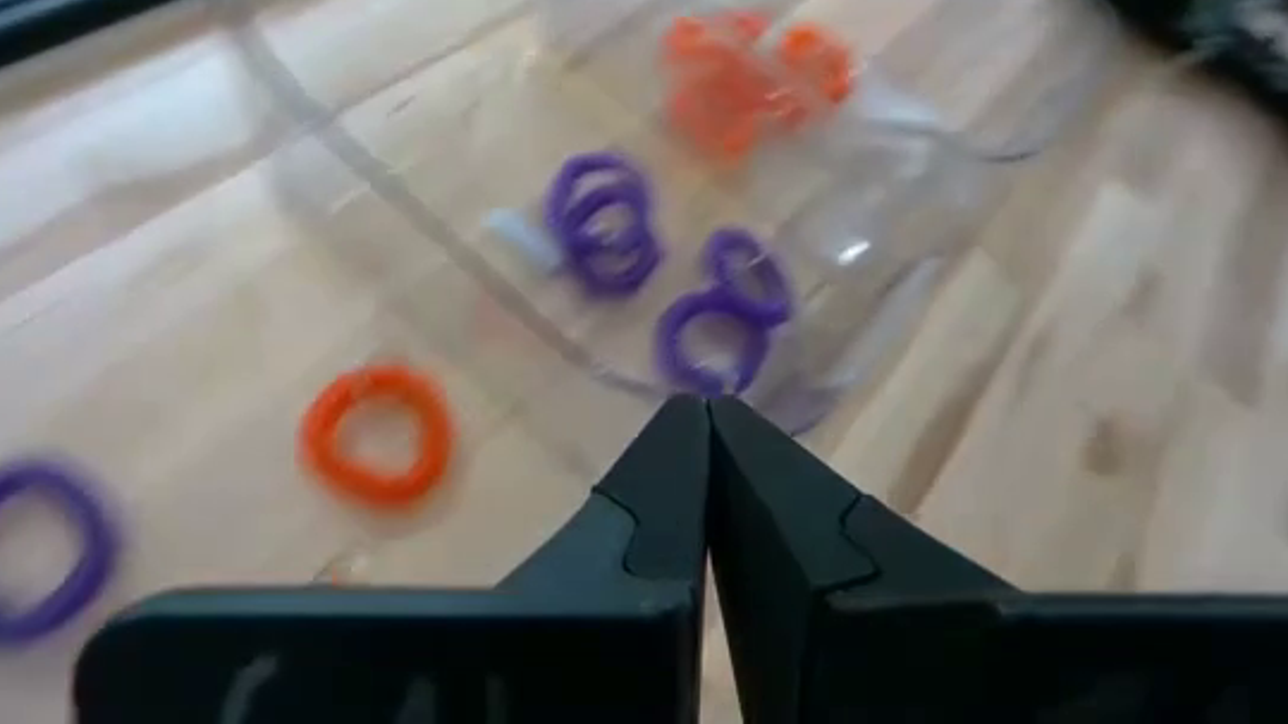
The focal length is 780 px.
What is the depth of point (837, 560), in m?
0.063
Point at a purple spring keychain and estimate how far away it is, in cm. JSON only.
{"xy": [41, 476], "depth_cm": 26.0}
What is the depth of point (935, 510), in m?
0.353
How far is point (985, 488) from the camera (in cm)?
36.7
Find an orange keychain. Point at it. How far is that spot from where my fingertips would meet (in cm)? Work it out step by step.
Where the fingertips would meet: at (716, 437), depth ≈ 11.0 cm
Orange keychain: at (381, 381), depth ≈ 30.7 cm
Forward = object depth - fingertip depth = 30.7 - 11.0 = 19.7 cm
Right of the fingertips ≈ -11.5 cm
Down from the fingertips ≈ 1.2 cm
Total distance = √(forward² + right² + down²) = √(19.7² + (-11.5)² + 1.2²) = 22.8 cm
